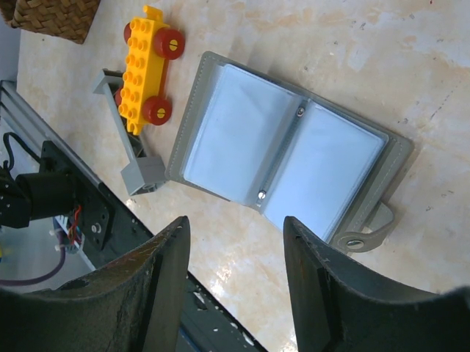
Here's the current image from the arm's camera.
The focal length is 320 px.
The red wheel near (x=168, y=43) width?
1 inch
